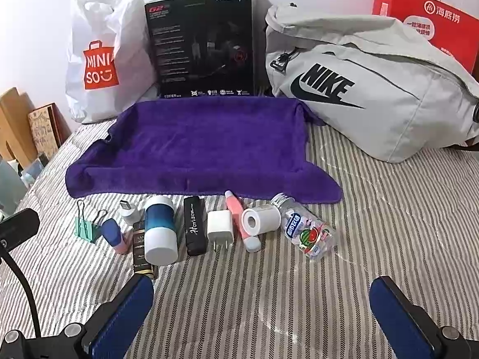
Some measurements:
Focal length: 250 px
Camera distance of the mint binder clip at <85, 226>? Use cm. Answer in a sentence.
The mint binder clip at <85, 226> has a depth from the camera of 27.4 cm.
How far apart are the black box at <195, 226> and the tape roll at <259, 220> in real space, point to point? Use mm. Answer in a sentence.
The distance of the black box at <195, 226> from the tape roll at <259, 220> is about 76 mm.
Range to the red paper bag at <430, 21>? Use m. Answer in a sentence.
From the viewpoint of this photo, the red paper bag at <430, 21> is 0.299 m away.
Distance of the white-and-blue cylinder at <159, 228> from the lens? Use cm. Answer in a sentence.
The depth of the white-and-blue cylinder at <159, 228> is 24.8 cm.
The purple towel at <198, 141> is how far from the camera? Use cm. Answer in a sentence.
The purple towel at <198, 141> has a depth from the camera of 39.5 cm.
